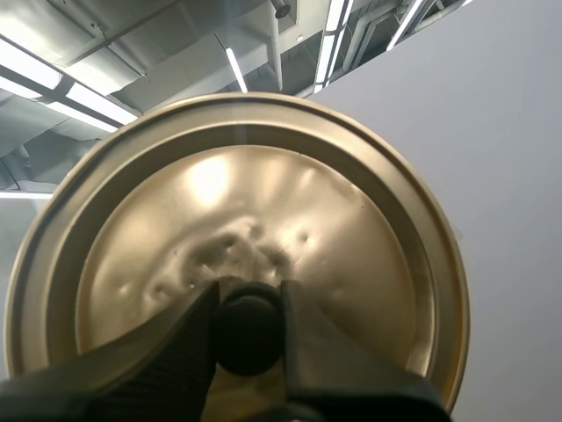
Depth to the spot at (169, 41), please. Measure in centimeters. Depth: 241.6 cm.
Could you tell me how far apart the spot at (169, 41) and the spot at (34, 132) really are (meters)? My estimate is 1.183 m.
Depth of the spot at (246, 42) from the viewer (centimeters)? Estimated at 271.0 cm.
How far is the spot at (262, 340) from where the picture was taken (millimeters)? Close to 113 mm.
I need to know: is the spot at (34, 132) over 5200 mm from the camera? No
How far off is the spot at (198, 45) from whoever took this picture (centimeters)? Maybe 254.5 cm.
